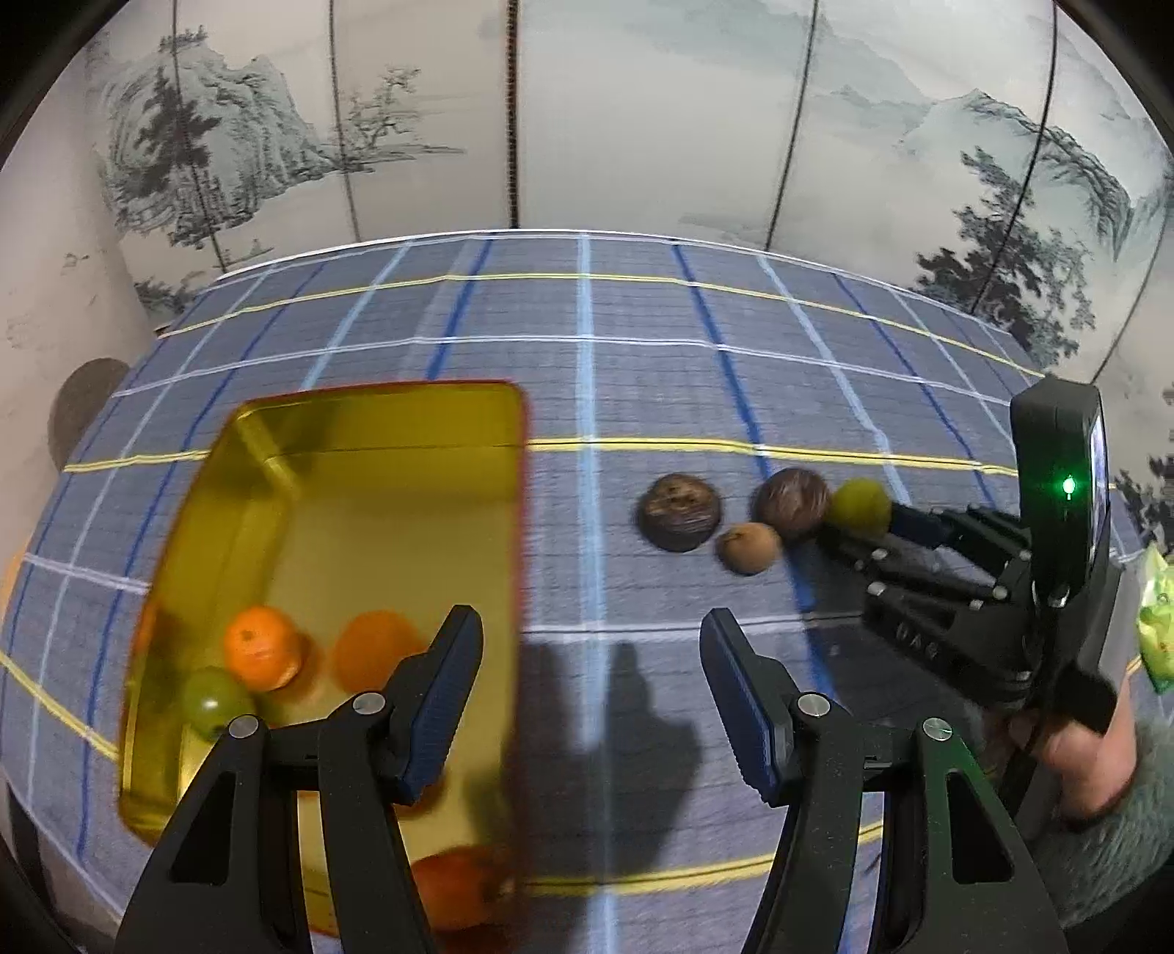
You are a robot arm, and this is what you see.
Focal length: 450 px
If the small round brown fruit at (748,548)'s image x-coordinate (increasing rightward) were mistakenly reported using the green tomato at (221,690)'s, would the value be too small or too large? too small
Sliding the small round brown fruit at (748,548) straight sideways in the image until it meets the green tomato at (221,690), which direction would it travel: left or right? left
